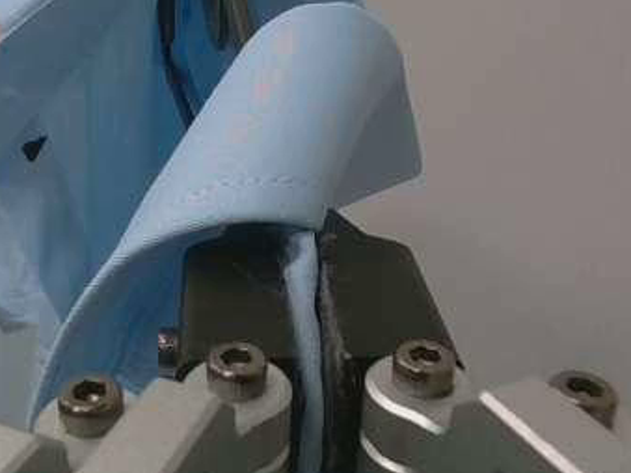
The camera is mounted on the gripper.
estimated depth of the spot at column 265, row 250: 15.2 cm
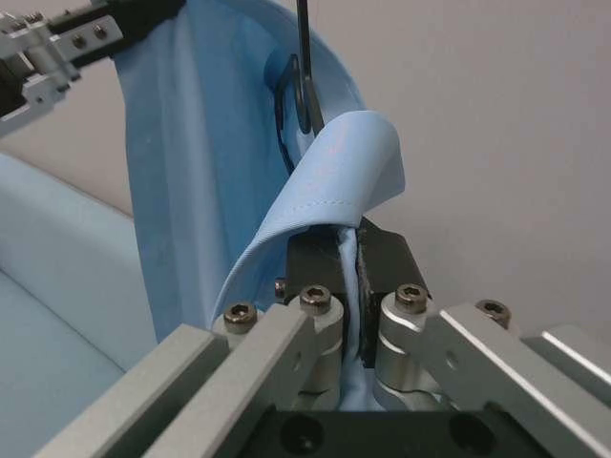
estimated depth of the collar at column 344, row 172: 16.8 cm
